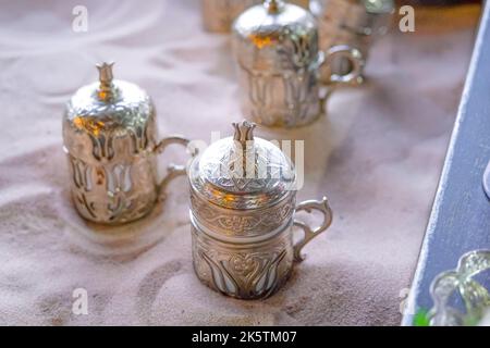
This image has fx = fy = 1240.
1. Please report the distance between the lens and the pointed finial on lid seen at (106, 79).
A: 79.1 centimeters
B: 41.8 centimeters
A
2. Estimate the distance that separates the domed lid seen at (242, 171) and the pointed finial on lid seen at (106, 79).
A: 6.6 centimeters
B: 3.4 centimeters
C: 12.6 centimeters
C
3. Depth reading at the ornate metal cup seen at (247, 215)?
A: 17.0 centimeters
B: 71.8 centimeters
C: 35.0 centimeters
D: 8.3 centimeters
B
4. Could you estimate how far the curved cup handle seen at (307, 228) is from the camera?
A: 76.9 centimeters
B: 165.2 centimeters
A
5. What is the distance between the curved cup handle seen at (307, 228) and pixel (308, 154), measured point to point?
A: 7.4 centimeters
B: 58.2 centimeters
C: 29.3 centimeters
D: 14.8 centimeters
D
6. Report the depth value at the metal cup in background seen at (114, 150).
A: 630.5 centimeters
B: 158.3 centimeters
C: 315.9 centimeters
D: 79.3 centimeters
D
